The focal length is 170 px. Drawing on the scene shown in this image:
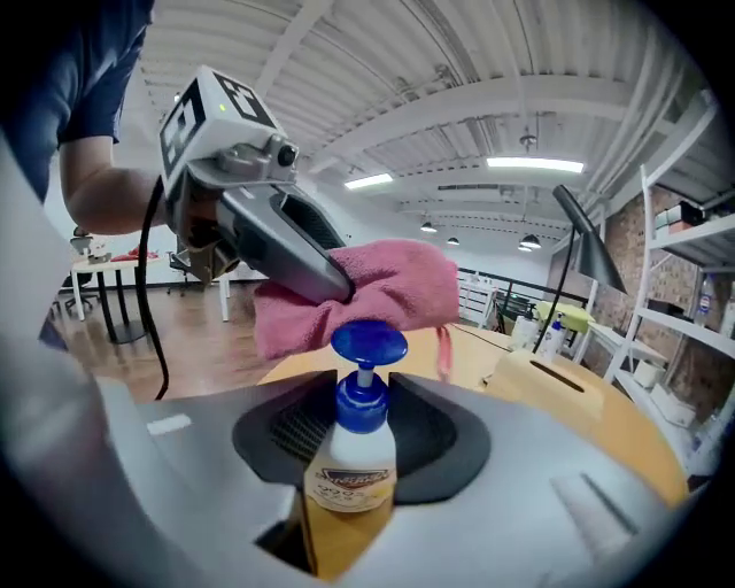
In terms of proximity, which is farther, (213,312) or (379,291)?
(213,312)

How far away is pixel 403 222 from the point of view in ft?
18.461

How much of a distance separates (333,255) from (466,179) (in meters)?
3.872

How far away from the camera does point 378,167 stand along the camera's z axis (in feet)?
11.118

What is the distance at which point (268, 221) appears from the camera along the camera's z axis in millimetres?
100

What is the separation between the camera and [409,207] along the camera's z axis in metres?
5.219

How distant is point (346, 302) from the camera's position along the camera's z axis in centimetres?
11.8

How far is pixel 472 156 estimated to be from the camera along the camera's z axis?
2.230 metres

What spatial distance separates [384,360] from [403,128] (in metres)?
2.583

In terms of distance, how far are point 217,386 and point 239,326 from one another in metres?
1.026

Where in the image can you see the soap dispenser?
(357,454)

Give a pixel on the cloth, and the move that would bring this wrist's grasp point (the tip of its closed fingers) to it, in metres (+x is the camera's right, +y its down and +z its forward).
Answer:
(379,293), offset (0.017, -0.050, 0.009)

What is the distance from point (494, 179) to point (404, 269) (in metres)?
3.739

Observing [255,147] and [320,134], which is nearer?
[255,147]

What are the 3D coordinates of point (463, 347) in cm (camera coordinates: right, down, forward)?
(30.8, 18.4, 48.2)

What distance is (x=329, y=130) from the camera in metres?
2.262

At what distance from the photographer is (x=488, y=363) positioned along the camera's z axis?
0.393m

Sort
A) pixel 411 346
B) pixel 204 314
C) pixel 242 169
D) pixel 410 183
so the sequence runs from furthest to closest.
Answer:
pixel 410 183, pixel 204 314, pixel 411 346, pixel 242 169

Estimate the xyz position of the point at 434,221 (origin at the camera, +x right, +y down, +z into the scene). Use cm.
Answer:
(247.7, -235.8, 564.6)
